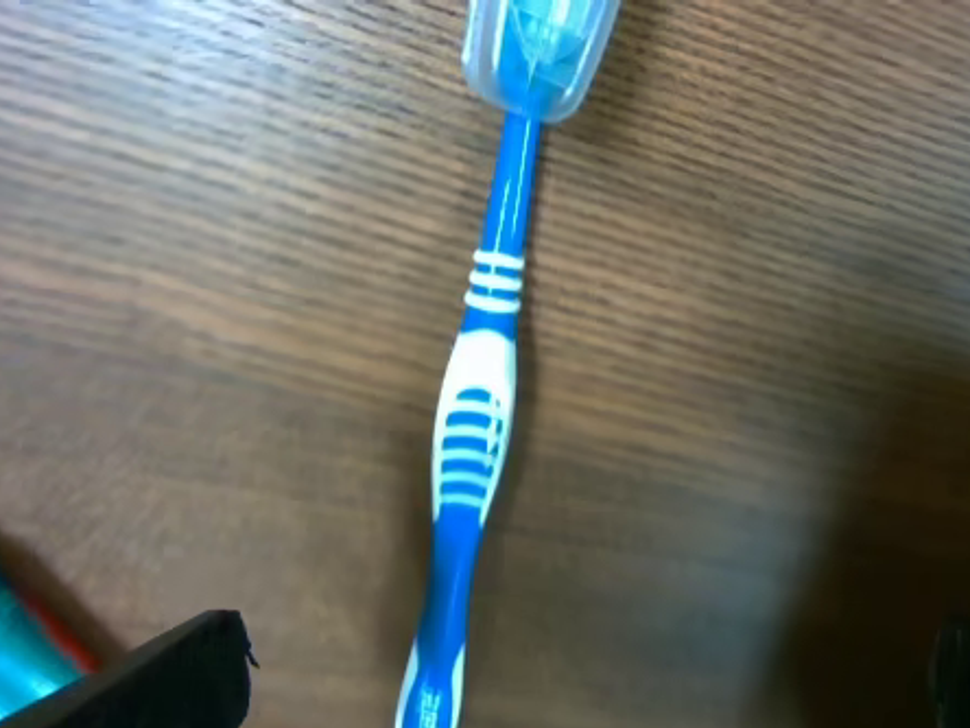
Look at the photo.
Estimate the left/right move needed to align the gripper with the blue-and-white toothbrush. (in cm) Use a full sentence.
Answer:
The left/right displacement of the blue-and-white toothbrush relative to the tool tip is 0.6 cm to the left.
Should the arm shift up or down, in the image from its camera, to be aimed at the blue-and-white toothbrush? Use a full sentence.
Answer:
To be aimed dead at the blue-and-white toothbrush, I should move in my camera view up.
Robot self-check: advance 1 cm in gripper direction; still short of the blue-and-white toothbrush? (yes/no)
Answer:
Yes
